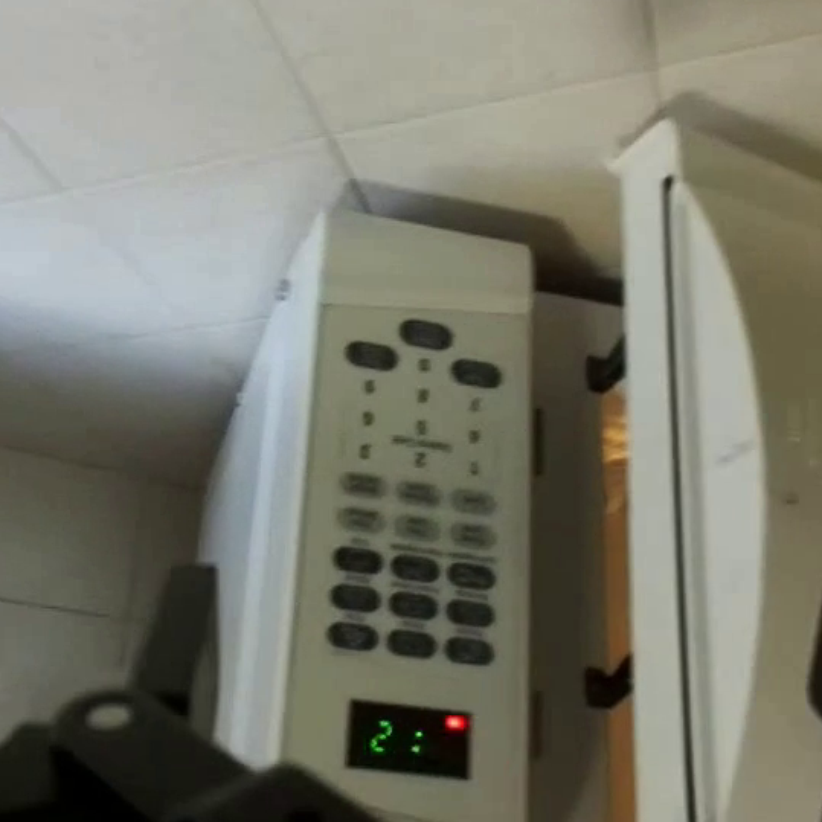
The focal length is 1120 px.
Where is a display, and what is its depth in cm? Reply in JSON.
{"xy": [404, 740], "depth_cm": 34.5}
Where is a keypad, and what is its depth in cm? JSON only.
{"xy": [411, 603], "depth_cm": 36.1}
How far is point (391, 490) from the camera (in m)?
0.374
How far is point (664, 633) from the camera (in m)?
0.302
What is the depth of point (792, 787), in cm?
27.3
